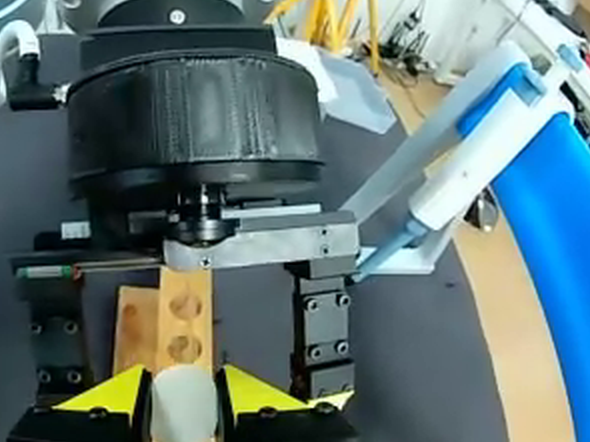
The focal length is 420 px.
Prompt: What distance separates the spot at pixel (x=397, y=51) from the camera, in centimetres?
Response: That's 243.4 centimetres.

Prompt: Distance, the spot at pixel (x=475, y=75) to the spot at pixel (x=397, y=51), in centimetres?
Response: The distance is about 242.6 centimetres.

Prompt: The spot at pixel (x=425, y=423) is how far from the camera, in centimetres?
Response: That's 36.1 centimetres.

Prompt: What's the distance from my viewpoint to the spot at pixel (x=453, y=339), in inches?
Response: 16.8 inches or so.

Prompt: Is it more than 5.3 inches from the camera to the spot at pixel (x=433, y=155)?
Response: Yep

